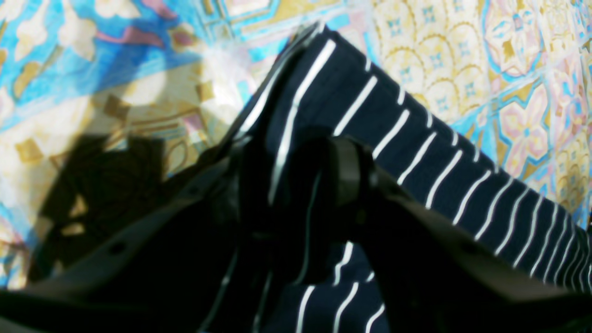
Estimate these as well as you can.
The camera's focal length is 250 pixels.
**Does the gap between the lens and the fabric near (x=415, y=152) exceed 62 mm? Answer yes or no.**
yes

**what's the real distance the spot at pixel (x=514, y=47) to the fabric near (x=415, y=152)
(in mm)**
135 mm

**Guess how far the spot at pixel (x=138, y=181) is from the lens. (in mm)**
104 mm

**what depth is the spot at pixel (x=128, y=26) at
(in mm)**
96 mm

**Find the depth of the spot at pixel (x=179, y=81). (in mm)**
105 mm

